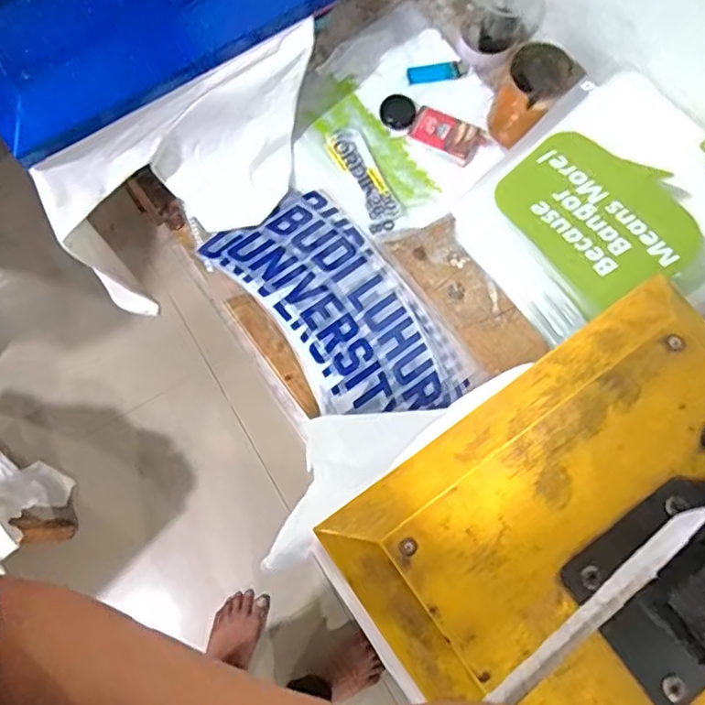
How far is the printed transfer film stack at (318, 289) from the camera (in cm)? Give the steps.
Opposite edges: (284, 200), (447, 406)
True size ~ 31.7 cm
Size in pixels = sqrt((447 - 284)**2 + (406 - 200)**2) = 263 px
Focal length ~ 590 px
Depth = focal length * true size / size in pixels = 590 * 31.7 / 263 = 71.1 cm
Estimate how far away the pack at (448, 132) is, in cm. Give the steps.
Opposite edges: (415, 117), (477, 150)
True size ~ 9.1 cm
Size in pixels = sqrt((477 - 415)**2 + (150 - 117)**2) = 70 px
Depth = focal length * true size / size in pixels = 590 * 9.1 / 70 = 76.7 cm
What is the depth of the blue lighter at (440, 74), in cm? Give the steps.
Opposite edges: (406, 77), (467, 68)
True size ~ 8.4 cm
Size in pixels = sqrt((467 - 406)**2 + (77 - 68)**2) = 62 px
Depth = focal length * true size / size in pixels = 590 * 8.4 / 62 = 79.9 cm
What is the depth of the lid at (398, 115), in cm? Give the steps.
Opposite edges: (379, 112), (416, 112)
True size ~ 5.0 cm
Size in pixels = 416 - 379 = 37 px
Depth = focal length * true size / size in pixels = 590 * 5.0 / 37 = 79.7 cm
